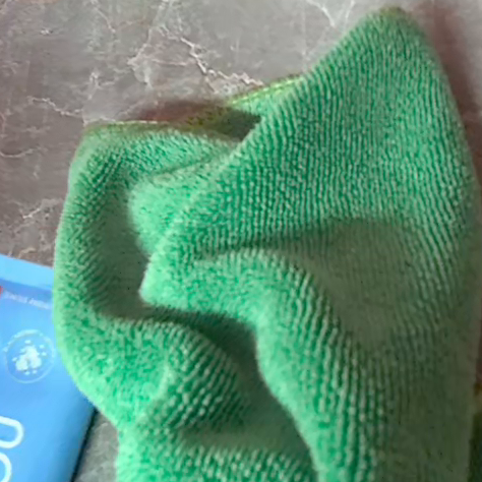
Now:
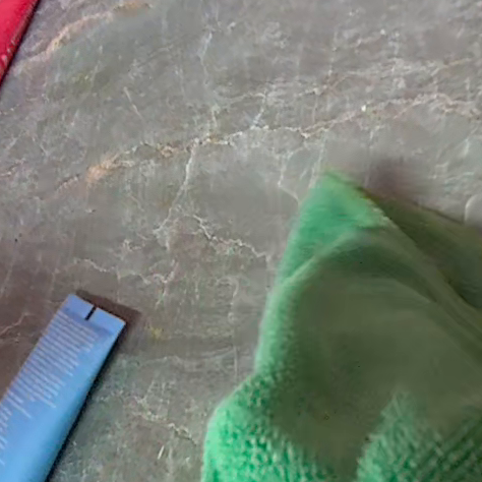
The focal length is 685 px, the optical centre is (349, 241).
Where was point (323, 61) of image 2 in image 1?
out of view
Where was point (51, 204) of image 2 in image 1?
out of view
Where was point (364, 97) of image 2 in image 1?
out of view
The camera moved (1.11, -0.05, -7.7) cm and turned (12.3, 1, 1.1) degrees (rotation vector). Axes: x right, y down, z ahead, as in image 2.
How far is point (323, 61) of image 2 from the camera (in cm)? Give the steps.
Same point in image 1: out of view, so can't triangulate
Depth: about 29.4 cm
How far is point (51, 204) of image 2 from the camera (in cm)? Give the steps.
Same point in image 1: out of view, so can't triangulate
Depth: about 34.8 cm
